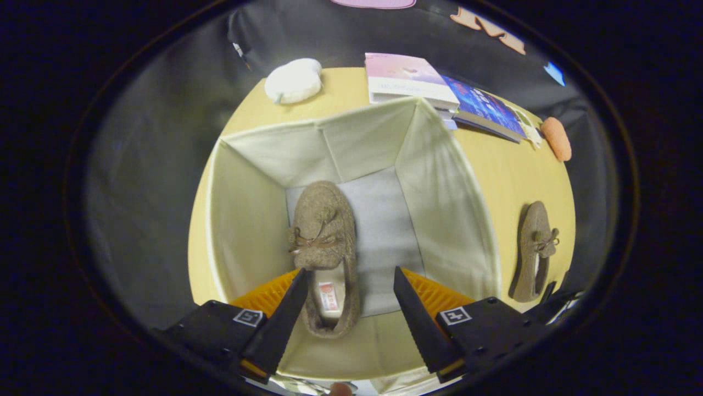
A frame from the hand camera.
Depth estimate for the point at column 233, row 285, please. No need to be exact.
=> 0.10 m
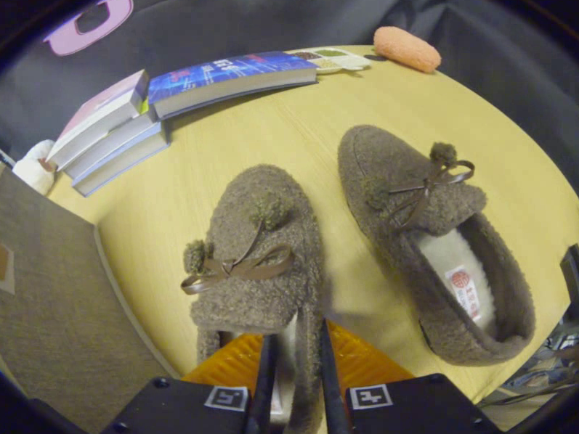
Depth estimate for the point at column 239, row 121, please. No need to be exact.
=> 0.30 m
